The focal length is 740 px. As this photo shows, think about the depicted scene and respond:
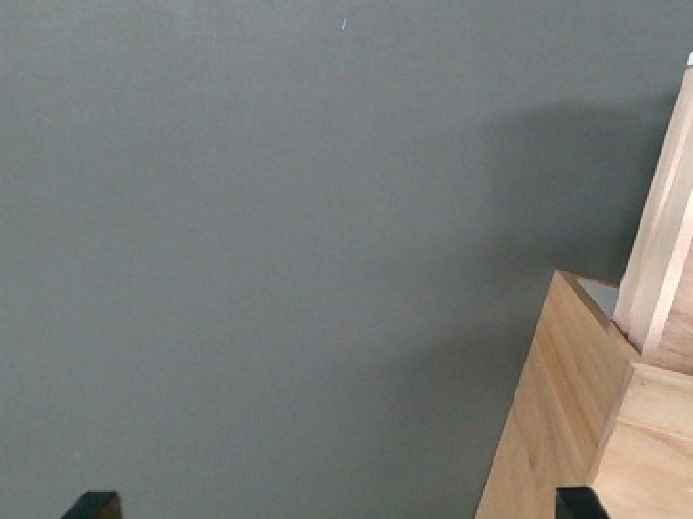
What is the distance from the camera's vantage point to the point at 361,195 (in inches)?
23.24

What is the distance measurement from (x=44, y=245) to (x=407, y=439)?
0.345m

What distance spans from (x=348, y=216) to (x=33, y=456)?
35.9 cm

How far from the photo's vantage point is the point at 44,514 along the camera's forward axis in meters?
0.688

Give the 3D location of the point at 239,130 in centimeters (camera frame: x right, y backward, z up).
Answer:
(-8.3, -58.4, 10.1)

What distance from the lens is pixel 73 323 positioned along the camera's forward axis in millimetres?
636

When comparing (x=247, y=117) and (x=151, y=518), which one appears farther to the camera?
(x=151, y=518)

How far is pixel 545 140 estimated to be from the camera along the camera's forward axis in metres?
0.569

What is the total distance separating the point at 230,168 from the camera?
1.943ft

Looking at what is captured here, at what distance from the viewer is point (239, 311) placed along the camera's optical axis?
2.045 feet

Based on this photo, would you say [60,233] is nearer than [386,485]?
Yes

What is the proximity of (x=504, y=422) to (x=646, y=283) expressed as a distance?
0.236m

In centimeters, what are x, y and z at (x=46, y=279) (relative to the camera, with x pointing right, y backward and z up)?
(-24.8, -62.8, -1.7)

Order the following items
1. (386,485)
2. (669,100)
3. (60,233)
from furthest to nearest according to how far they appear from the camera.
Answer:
(386,485)
(60,233)
(669,100)

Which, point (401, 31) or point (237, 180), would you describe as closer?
point (401, 31)

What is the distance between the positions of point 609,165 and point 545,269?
0.098 metres

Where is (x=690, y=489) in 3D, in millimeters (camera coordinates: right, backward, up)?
(193, -403, -129)

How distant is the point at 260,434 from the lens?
2.137ft

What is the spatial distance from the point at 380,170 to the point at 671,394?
0.283 m

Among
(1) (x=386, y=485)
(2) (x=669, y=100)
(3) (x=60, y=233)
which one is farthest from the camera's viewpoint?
(1) (x=386, y=485)

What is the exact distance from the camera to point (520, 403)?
602mm

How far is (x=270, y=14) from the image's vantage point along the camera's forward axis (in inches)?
22.01

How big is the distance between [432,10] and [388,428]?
1.137 ft
